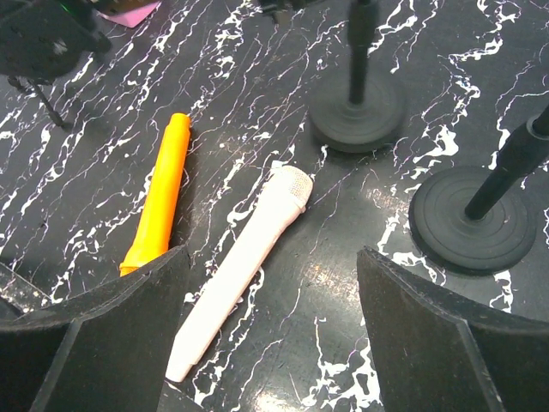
Input: Taking 8 inches as the threshold, is the point at [10, 249] beyond it from the camera?
Output: yes
Input: Taking 2 inches as the threshold, is the point at [429, 313] beyond it from the camera?
Output: yes
Input: Taking 9 inches as the threshold, is the point at [340, 176] beyond it from the camera?
Output: yes
Input: Taking 10 inches as the threshold, is the point at [148, 45] beyond it from the camera?
Output: yes
Input: Taking 6.5 inches as the threshold, is the point at [270, 139] beyond it from the camera?
Output: yes
Input: Taking 8 inches as the threshold, is the point at [331, 228] beyond it from the camera?
Output: yes
Input: What depth would a depth sensor at the camera report for the point at [511, 144]? Use a full sentence.
Output: From the viewpoint of this photo, the point at [511, 144] is 8.3 inches away.
